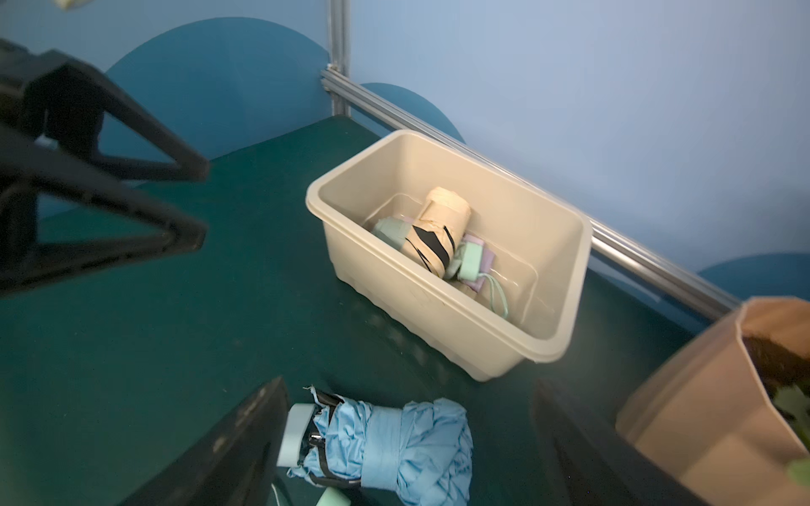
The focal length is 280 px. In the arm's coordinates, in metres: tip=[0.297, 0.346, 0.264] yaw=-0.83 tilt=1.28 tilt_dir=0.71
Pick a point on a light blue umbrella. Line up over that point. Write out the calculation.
Light blue umbrella: at (394, 442)
Spot straight below the gripper: below the image
Offset right in the image ~ 0.015 m
Offset up in the image ~ 0.035 m
Image right, in the arm's axes = (cos(yaw), sin(yaw)) = (cos(-0.83), sin(-0.83)) = (0.675, -0.738)
Image up, in the arm's axes = (-sin(yaw), cos(yaw)) = (0.738, 0.675)
Move = offset right * image right + offset up * image up = 0.015 * (0.675, -0.738) + 0.035 * (0.738, 0.675) = (0.036, 0.013) m
Goal = tip + move = (0.297, 0.346) + (0.036, 0.013) = (0.333, 0.359) m
Length of the move = sqrt(0.036**2 + 0.013**2) = 0.038 m
Lined up to begin with (within 0.02 m)? 0.038 >= 0.02, so no
